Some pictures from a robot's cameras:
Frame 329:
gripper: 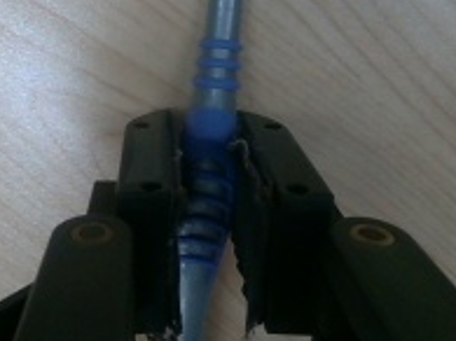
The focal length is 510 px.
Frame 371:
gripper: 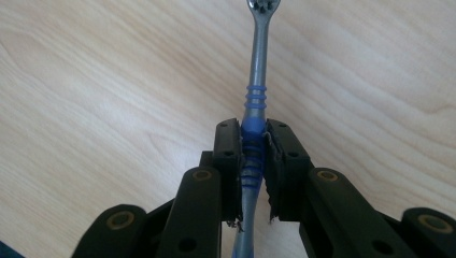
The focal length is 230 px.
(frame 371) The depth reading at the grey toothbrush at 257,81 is 3.8 inches.
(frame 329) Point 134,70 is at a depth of 3.9 inches.
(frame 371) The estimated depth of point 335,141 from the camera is 6.1 inches.
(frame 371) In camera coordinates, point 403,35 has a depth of 5.8 inches.
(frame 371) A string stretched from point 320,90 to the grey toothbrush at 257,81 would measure 2.9 inches.
